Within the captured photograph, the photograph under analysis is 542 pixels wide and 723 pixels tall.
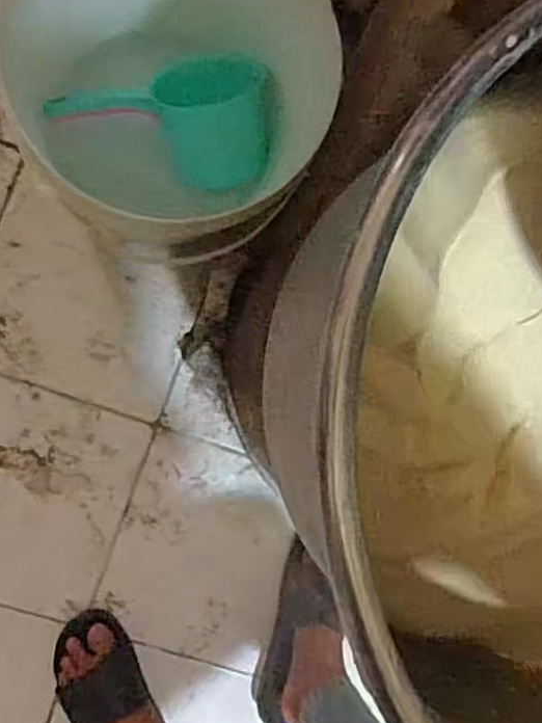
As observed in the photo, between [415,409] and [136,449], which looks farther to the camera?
[136,449]

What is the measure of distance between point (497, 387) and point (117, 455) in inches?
24.17

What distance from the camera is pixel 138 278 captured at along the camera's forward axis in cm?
92.5

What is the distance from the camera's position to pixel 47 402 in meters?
0.915

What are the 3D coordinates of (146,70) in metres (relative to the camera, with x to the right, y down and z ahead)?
(-0.139, -0.326, 0.746)

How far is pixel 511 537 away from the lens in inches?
20.21

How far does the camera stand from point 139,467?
96.1cm

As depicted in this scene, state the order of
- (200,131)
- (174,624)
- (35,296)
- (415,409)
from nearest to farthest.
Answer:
1. (415,409)
2. (200,131)
3. (35,296)
4. (174,624)

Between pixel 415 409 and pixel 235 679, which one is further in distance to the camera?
pixel 235 679

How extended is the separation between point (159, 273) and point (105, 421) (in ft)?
0.712

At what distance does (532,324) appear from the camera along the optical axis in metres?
0.460

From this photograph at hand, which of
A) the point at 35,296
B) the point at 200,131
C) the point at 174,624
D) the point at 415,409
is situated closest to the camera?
the point at 415,409

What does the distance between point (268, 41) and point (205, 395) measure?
474 millimetres

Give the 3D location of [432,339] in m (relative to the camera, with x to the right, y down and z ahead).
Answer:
(0.104, -0.015, 0.444)

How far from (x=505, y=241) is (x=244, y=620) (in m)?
0.770

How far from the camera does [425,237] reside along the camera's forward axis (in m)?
0.430

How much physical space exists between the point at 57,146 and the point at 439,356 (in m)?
0.511

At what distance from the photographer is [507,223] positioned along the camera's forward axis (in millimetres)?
421

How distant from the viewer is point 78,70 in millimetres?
705

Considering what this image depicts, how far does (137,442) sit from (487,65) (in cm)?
74.6

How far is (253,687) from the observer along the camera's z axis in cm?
102.5

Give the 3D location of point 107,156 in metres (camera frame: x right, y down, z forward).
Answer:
(-0.193, -0.242, 0.788)

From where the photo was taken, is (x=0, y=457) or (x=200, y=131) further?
(x=0, y=457)
